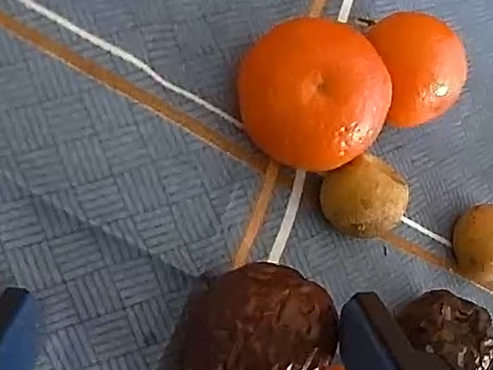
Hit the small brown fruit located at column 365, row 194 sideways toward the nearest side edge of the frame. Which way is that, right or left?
right
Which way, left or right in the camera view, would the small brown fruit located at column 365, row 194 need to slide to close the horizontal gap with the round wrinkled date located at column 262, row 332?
left
